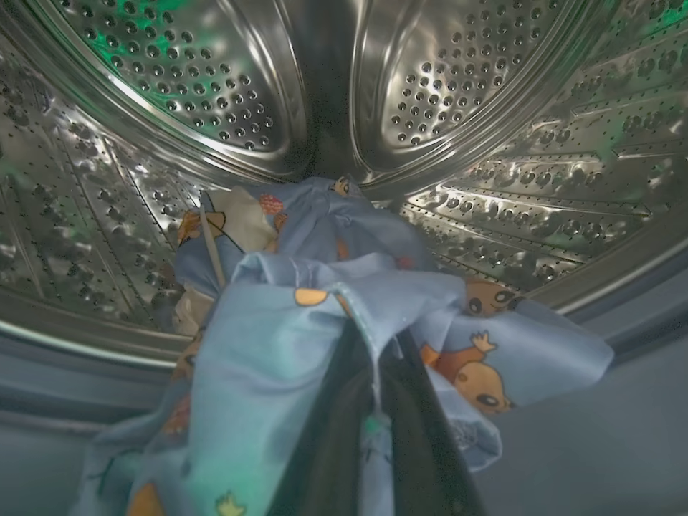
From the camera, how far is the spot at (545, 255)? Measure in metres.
about 0.268 m
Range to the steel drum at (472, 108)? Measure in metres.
about 0.372 m
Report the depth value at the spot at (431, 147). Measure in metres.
about 0.400 m
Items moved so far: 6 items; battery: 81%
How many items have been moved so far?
6 items
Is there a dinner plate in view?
No, there isn't one.
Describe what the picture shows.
Dark gripper fingers are pinching a piece of light blue fabric printed with orange and brown cartoon figures, inside a perforated metal drum with a greenish glow on parts of it.
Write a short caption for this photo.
A gripper holds blue cartoon-print fabric inside a shiny metal drum.
